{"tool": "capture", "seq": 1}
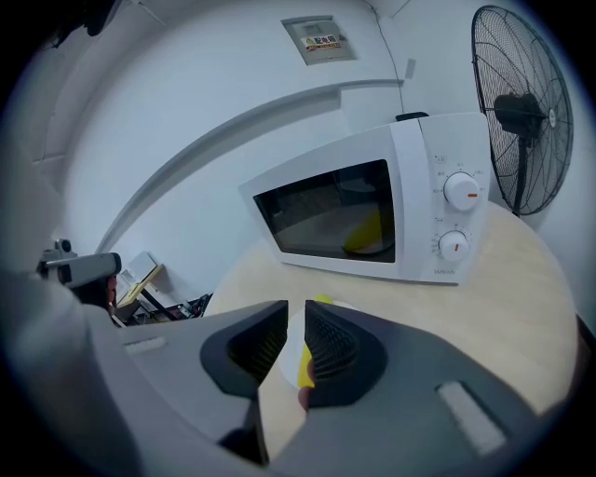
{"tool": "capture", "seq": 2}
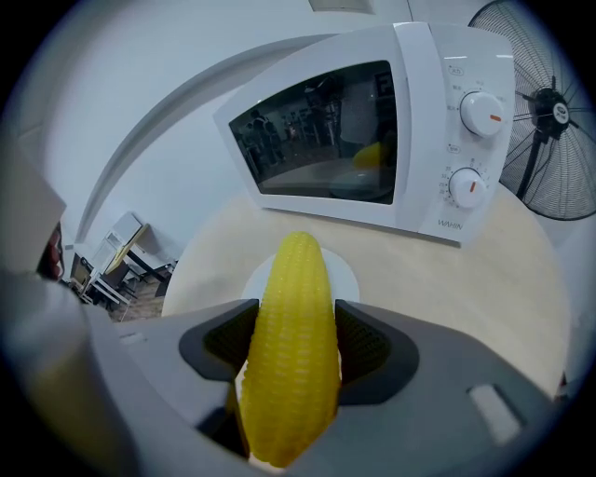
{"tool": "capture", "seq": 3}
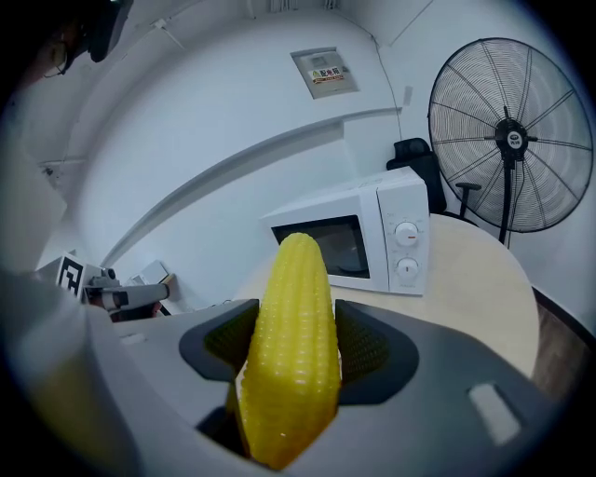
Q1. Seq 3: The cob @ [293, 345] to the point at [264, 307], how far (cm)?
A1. 2.9 centimeters

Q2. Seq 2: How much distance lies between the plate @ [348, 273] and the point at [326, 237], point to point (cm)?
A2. 8.6 centimeters

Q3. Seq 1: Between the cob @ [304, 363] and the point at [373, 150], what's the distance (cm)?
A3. 29.3 centimeters

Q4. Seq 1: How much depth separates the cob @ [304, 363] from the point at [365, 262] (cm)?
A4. 8.1 centimeters

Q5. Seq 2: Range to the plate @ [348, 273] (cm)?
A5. 16.8 centimeters

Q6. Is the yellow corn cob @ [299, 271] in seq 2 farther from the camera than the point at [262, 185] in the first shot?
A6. nope

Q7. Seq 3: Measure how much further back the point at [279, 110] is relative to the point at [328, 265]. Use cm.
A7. 51.4 centimeters

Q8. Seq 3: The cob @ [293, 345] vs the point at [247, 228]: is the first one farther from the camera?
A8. nope

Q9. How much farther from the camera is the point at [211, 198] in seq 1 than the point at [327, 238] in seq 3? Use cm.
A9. 78.3 centimeters

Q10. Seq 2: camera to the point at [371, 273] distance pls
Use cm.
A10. 16.9 centimeters

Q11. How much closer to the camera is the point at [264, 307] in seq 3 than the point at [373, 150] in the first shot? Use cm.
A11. 5.8 centimeters

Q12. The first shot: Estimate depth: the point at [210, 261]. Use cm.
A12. 138.4 centimeters

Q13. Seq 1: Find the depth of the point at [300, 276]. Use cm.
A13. 35.0 centimeters

